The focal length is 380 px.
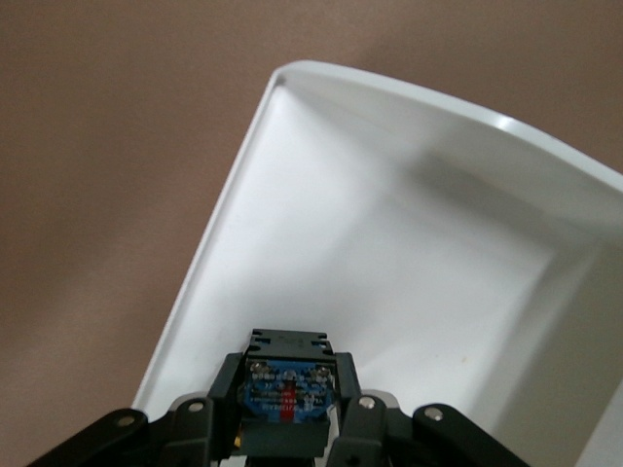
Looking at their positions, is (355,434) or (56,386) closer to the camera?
(355,434)

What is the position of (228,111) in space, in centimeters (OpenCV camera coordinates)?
(-5.3, -7.6, 23.1)

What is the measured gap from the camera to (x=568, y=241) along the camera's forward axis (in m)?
0.169

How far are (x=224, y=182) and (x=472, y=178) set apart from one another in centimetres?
14.5

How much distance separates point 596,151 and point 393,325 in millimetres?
210

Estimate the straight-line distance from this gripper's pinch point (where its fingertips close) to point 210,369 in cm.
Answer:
3.5

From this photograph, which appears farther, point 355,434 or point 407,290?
point 407,290

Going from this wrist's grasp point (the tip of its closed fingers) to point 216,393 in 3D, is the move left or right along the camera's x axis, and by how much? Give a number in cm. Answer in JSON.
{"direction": "left", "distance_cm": 2.2}

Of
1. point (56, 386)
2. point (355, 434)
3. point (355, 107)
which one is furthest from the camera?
point (56, 386)

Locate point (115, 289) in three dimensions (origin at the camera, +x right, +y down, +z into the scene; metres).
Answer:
(-0.126, 0.035, 0.238)

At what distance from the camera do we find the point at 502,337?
182 millimetres

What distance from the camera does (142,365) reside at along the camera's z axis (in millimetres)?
248

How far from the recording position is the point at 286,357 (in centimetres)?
13.9

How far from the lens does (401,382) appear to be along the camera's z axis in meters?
0.190

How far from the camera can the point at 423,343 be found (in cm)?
18.8

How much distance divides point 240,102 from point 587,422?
0.241 m

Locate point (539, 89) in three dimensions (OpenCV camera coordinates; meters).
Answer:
(0.154, -0.100, 0.254)

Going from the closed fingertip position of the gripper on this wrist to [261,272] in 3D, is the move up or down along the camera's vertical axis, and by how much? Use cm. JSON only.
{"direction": "up", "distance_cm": 4.4}

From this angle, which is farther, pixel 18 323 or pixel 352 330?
pixel 18 323

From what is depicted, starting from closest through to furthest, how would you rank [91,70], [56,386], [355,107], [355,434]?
[355,434], [355,107], [91,70], [56,386]

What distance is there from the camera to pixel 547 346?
0.172 meters

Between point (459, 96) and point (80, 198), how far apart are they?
0.250m

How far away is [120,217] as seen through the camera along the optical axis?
0.762 feet

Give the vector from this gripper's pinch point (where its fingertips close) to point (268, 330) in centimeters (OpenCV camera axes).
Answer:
(-0.9, -1.8, 0.1)

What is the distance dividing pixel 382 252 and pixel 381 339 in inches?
1.73

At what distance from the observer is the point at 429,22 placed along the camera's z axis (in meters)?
0.238

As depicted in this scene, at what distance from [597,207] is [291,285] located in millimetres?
122
